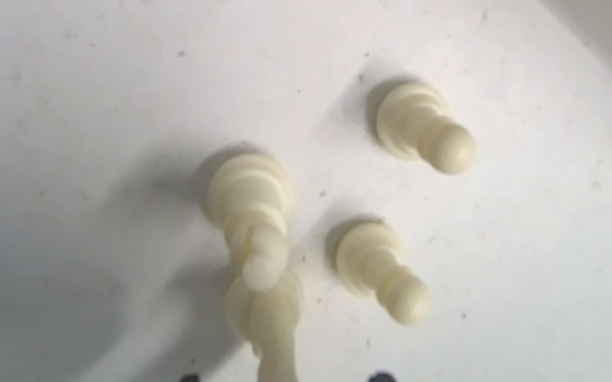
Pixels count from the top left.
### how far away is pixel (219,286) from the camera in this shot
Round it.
12 cm

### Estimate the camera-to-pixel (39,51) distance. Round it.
10 cm

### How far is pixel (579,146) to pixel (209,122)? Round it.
9 cm

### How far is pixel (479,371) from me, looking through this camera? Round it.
15 cm

